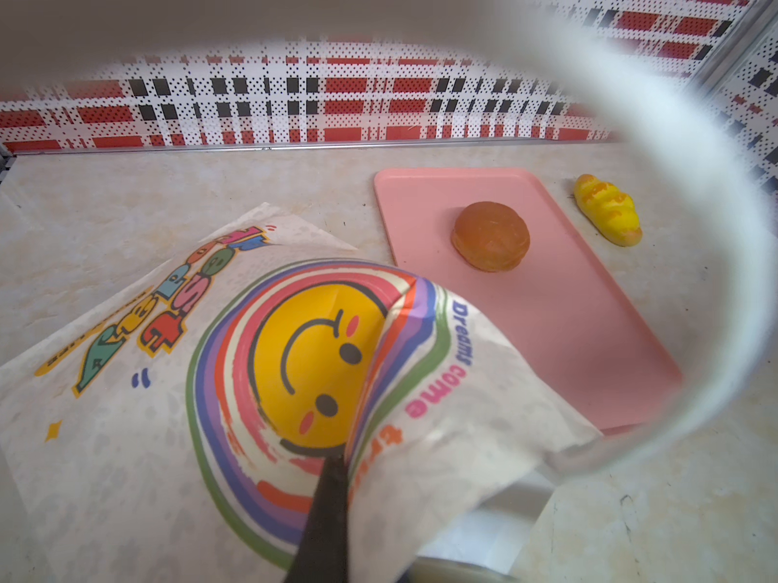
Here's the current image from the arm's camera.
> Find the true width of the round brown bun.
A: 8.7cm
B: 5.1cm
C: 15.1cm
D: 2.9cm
A: 8.7cm
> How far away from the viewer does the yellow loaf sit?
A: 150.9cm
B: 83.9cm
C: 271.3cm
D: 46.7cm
D: 46.7cm
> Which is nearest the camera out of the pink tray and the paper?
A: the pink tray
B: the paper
B: the paper
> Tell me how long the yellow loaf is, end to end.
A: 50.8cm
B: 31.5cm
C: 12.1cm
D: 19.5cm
C: 12.1cm
